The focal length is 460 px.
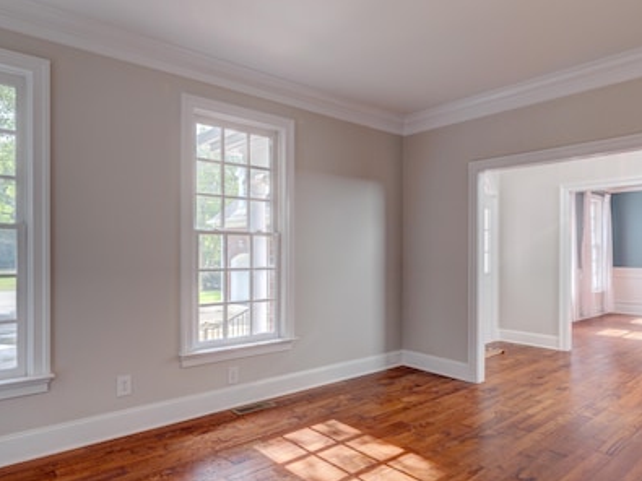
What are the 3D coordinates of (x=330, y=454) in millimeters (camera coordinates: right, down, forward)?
(68, 1377, 2872)

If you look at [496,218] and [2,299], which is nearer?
[2,299]

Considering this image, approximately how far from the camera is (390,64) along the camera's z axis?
12.1ft

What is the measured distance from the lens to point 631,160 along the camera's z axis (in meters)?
5.81

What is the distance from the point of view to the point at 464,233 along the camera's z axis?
15.0 ft

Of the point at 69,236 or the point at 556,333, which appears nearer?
the point at 69,236

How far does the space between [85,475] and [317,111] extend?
341 cm

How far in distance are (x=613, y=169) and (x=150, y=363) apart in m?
5.93

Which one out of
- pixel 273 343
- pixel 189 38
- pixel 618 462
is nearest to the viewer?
pixel 618 462

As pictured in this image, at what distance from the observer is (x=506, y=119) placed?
167 inches

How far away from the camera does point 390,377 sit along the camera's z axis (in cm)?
462

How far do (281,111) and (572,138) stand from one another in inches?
97.9

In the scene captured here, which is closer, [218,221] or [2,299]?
[2,299]

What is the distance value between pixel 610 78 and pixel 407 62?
159cm

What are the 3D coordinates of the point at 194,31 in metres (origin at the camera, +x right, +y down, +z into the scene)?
(-0.85, -1.41, 3.20)

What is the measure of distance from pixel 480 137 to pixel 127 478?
13.2 ft

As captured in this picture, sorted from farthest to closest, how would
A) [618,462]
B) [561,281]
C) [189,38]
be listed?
[561,281]
[189,38]
[618,462]

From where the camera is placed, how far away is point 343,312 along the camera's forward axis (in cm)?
460

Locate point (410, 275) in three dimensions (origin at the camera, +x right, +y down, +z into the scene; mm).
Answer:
(1019, 401, 5109)

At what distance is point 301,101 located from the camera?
426 cm

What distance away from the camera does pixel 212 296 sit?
12.3 feet

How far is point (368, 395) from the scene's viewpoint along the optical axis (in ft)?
13.3

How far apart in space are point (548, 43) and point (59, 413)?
13.6ft
